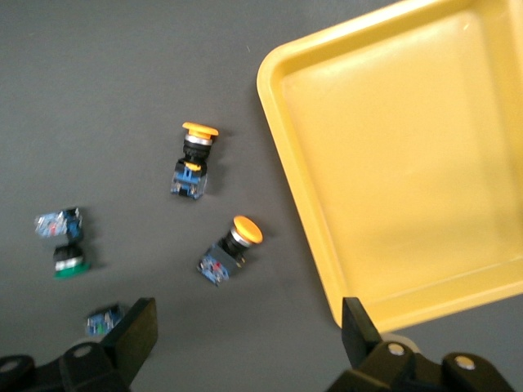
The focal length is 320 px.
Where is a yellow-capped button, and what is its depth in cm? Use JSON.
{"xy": [248, 229], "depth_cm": 35.3}
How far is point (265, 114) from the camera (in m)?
0.32
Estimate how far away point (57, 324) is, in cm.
41.3
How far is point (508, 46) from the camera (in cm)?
31.1
